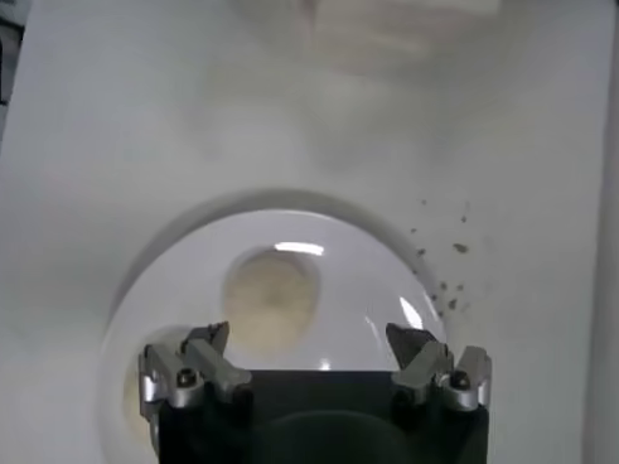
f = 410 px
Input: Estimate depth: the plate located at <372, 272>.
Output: 15.3 in.
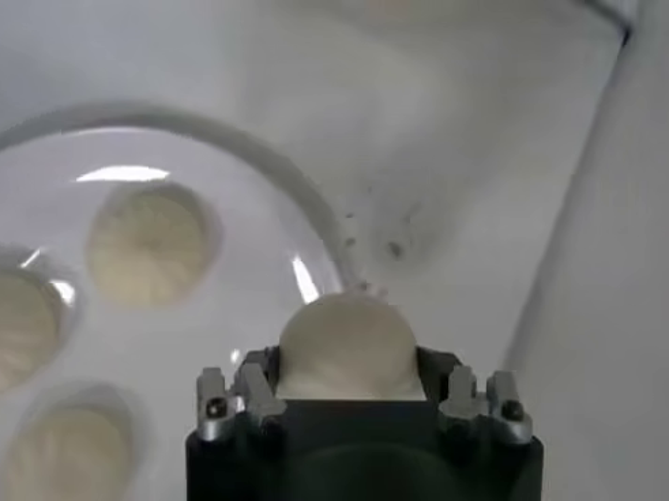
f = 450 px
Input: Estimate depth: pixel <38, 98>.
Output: 12.7 in.
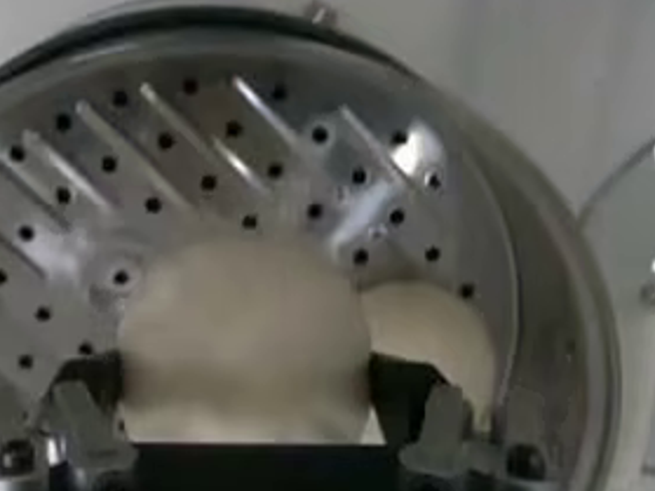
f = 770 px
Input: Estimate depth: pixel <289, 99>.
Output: 12.0 in.
